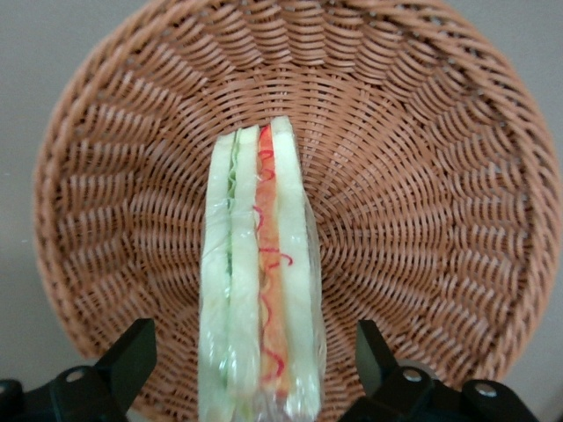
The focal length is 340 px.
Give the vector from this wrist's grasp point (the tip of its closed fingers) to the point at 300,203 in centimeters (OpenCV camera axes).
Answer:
(2.0, -5.8, 0.1)

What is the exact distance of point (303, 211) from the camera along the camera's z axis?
0.163 meters

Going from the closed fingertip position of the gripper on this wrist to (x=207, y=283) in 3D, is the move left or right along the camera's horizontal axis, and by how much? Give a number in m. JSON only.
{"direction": "left", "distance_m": 0.022}

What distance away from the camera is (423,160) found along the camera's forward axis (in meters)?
0.216

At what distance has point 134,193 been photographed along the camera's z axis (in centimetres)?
23.5

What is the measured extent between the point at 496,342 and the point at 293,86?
19.4 cm

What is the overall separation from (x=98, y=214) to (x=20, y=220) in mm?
86

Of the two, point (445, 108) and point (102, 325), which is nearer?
point (445, 108)

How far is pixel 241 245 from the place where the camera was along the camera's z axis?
155 millimetres

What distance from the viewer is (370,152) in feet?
0.713

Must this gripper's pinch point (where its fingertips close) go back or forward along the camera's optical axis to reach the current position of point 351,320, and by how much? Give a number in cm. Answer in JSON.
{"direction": "forward", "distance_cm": 8.3}

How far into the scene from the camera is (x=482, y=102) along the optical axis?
16.9 cm

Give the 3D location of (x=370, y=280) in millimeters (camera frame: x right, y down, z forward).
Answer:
(61, 46, 238)

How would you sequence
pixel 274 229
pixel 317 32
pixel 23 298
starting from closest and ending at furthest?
pixel 274 229 → pixel 317 32 → pixel 23 298

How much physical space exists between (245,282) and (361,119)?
129mm

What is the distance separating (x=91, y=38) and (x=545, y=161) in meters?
0.276

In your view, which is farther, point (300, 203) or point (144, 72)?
point (144, 72)

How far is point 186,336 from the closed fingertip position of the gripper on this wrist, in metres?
0.115

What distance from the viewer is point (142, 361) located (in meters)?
0.136

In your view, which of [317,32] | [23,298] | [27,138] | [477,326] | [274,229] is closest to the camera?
[274,229]

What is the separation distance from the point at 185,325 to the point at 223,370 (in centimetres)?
13.2

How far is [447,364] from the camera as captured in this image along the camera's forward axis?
0.216 meters

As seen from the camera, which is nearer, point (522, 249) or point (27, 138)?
point (522, 249)

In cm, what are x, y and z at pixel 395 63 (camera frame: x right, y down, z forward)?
(6.1, -8.3, 18.5)

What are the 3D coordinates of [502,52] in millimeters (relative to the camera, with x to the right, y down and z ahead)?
(136, -102, 211)

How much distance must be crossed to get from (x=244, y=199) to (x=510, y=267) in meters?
0.155

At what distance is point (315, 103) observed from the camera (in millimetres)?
213
